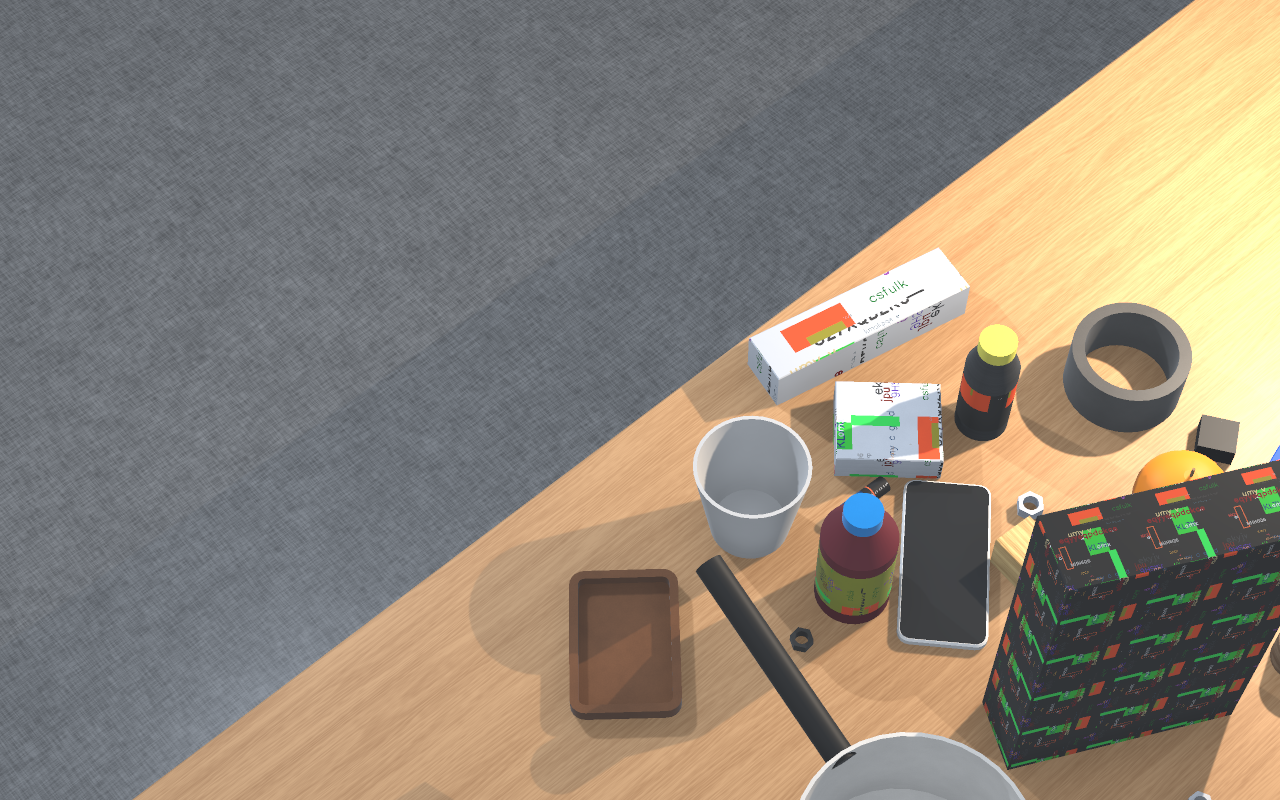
1. What's the depth to the box located at (1138,615) (cm)? Tell me briefly.
Depth: 134 cm.
2. What's the depth to the nut located at (801,633) (cm)? Tell me briefly.
Depth: 159 cm.
3. What's the depth to point (952,490) (cm)? Tell me briefly.
Depth: 165 cm.
4. What's the depth to the tray located at (624,644) (cm)? Tell me briefly.
Depth: 159 cm.
5. What's the depth to the phone located at (944,565) (cm)? Tell me briefly.
Depth: 161 cm.
6. What's the depth to point (736,595) (cm)? Tell me briefly.
Depth: 148 cm.
7. Report the point-to-point distance between point (759,647) and point (333,21). Measure in cm. Answer in a sentence.
I get 195 cm.
